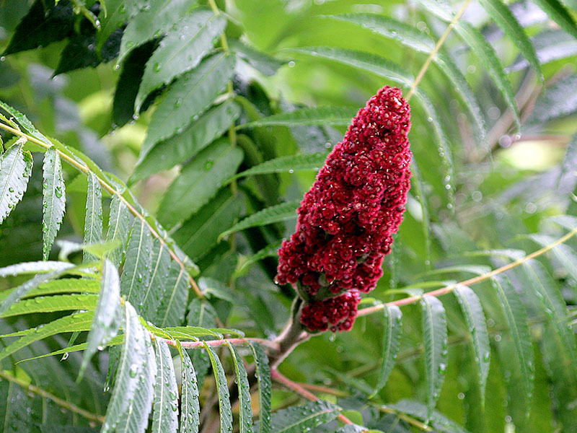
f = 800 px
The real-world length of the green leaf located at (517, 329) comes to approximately 90 millimeters.
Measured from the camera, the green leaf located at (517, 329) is 536 millimeters away.
